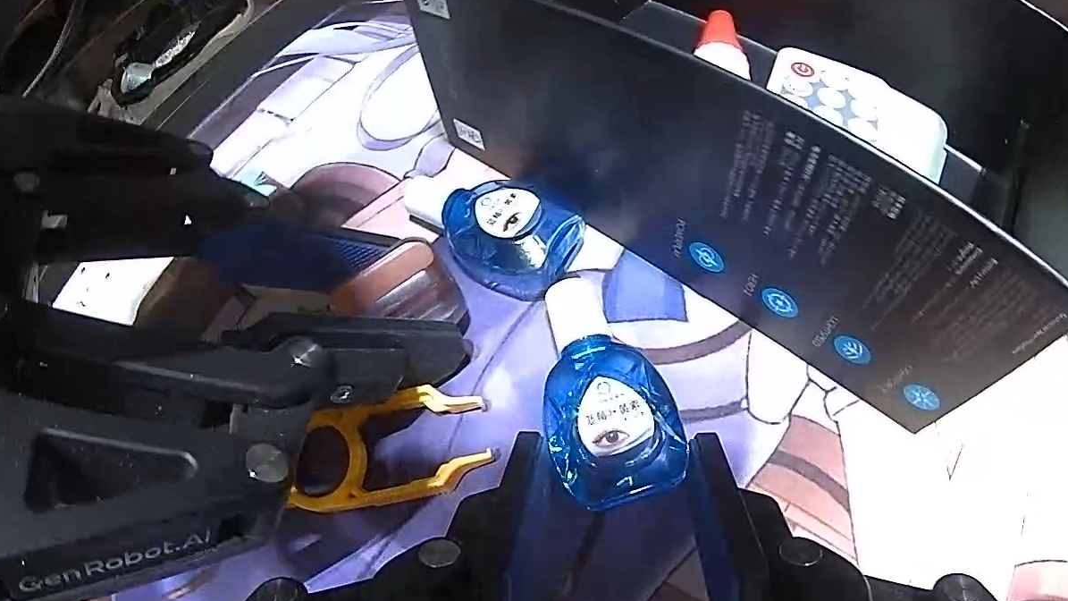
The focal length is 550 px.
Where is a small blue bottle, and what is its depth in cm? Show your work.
Pixel: (613, 427)
Opposite edges: (543, 408), (656, 371)
Span in pixels = √((656 − 543)² + (408 − 371)²) = 119 px
Actual span ≈ 2.7 cm
Distance from the camera = focal length × actual span / span in pixels = 550 × 2.7 / 119 = 12.5 cm
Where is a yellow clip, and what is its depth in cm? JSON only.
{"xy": [345, 496], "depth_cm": 12.0}
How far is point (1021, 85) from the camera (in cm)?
13.5
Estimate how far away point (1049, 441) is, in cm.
12.7
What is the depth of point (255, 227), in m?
0.107
